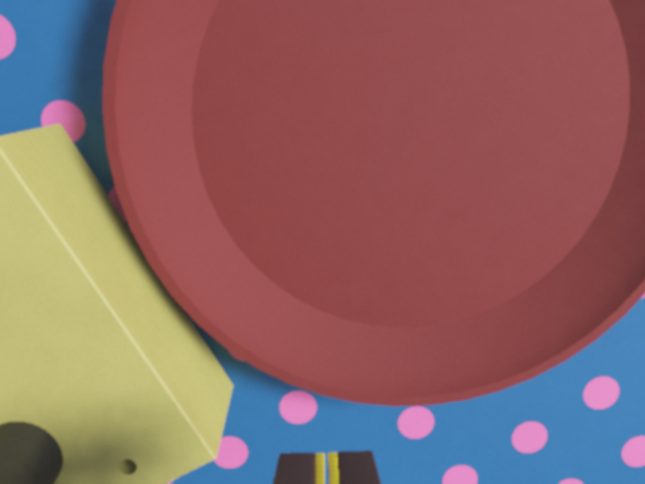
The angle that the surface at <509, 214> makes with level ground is 0 degrees.
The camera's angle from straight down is 16 degrees.
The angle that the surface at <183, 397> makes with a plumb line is 1 degree.
